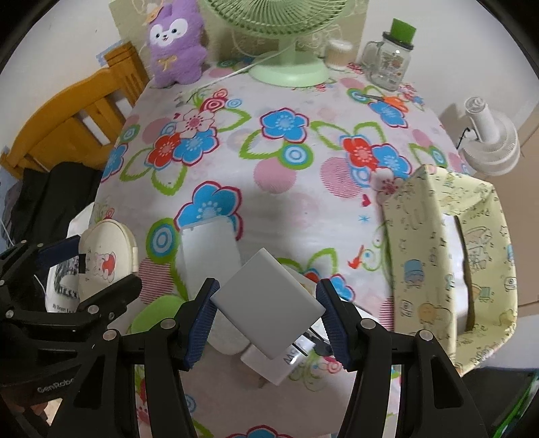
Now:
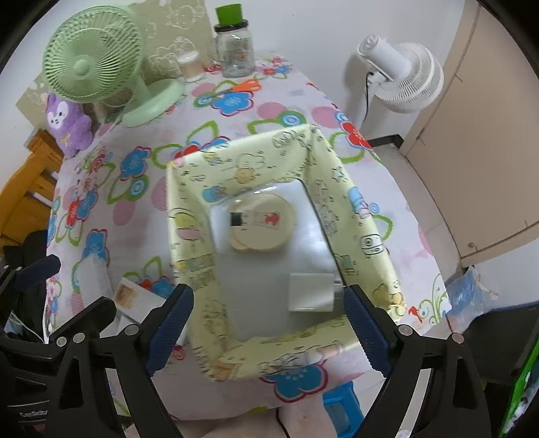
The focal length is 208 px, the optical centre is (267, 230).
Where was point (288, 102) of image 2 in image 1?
[432, 137]
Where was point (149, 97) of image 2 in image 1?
[292, 63]
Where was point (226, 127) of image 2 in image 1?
[391, 137]
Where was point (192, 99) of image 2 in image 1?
[344, 88]
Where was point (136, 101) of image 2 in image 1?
[278, 60]
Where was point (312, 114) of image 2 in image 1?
[449, 157]
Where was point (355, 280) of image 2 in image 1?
[487, 305]
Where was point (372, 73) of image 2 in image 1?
[469, 130]
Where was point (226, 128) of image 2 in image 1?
[392, 138]
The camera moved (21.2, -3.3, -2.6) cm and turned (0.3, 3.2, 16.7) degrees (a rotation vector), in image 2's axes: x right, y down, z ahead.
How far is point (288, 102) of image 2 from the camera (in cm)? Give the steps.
In image 1: (432, 137)
Lens distortion: too large to triangulate
Depth by eye ≈ 33.6 cm
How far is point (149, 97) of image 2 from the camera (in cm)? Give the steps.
In image 1: (292, 63)
Lens distortion: too large to triangulate
Depth by eye ≈ 35.5 cm
